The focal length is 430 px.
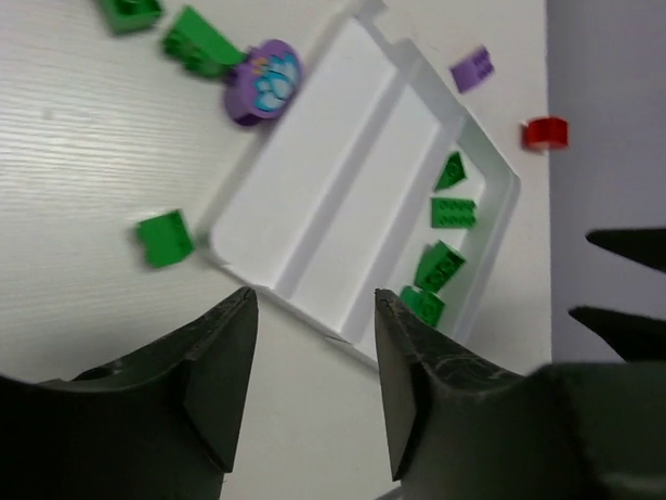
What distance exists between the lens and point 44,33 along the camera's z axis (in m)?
0.251

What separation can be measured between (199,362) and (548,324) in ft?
2.114

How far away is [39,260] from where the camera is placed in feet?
0.830

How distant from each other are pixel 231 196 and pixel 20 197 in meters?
0.123

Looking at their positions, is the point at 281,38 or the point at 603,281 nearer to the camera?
the point at 281,38

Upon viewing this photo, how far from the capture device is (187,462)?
0.079 meters

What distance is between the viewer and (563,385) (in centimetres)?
3.5

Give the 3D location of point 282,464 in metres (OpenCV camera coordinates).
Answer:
(-0.043, 0.182, 0.359)

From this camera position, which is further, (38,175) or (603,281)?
(603,281)

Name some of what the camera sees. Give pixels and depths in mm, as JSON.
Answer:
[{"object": "green brick", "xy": [166, 239], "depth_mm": 268}]

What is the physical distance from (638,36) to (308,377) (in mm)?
620

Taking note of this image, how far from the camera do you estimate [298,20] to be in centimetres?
35.7

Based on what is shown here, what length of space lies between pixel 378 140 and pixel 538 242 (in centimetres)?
32.4

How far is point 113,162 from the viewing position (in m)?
0.276

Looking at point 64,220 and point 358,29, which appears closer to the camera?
point 64,220

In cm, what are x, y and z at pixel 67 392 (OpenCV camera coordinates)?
(-2.7, 1.5, 4.3)

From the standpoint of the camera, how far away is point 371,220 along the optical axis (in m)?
0.407

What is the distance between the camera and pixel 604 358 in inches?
24.43
